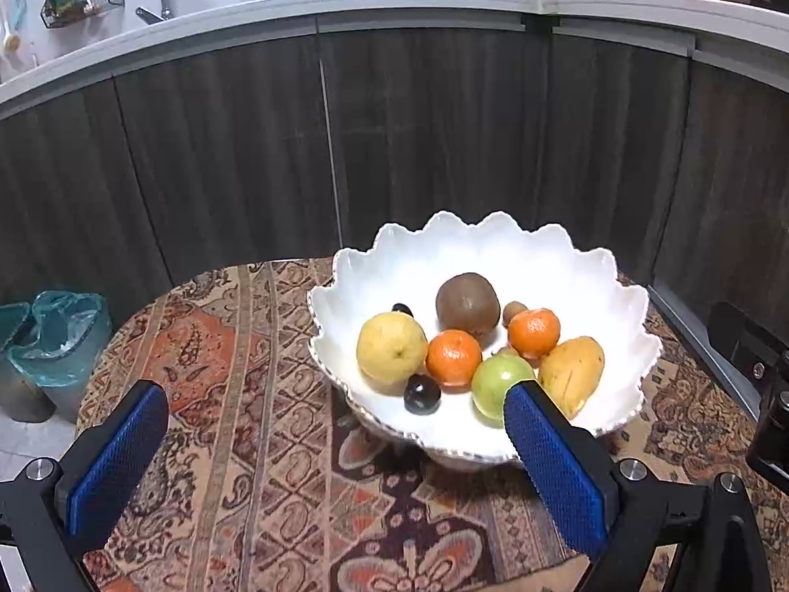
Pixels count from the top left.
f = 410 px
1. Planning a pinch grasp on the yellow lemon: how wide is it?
51 mm
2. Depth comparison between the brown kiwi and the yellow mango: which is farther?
the brown kiwi
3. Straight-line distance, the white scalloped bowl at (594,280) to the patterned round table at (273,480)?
321 mm
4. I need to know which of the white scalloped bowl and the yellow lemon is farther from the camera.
the white scalloped bowl
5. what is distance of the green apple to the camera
256 mm
